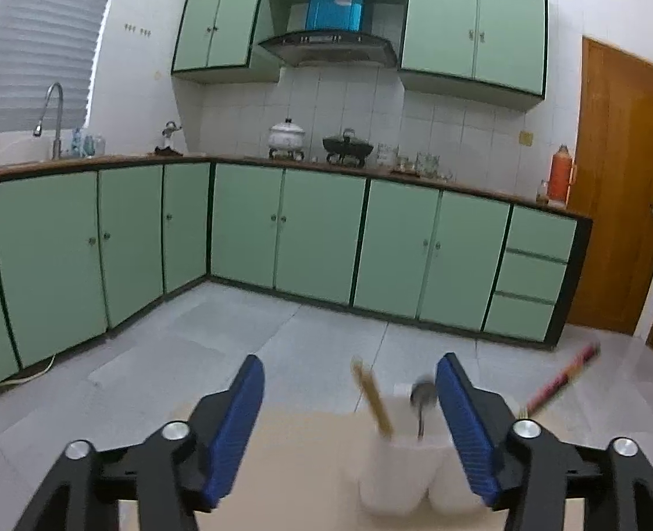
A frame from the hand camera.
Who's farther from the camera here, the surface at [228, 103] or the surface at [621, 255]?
surface at [228, 103]
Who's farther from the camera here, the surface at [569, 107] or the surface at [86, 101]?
surface at [569, 107]
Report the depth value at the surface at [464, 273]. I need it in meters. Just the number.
1.73
